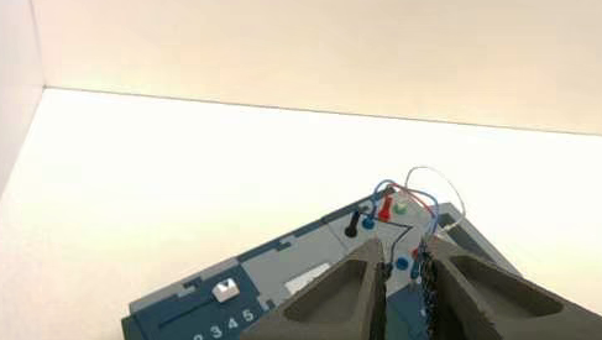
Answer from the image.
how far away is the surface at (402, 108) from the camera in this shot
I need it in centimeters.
81.7 centimeters

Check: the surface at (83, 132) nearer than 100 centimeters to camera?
Yes

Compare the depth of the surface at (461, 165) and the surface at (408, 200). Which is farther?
The surface at (461, 165)

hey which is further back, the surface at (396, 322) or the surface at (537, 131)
The surface at (537, 131)

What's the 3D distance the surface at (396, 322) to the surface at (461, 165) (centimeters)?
36.3 centimeters

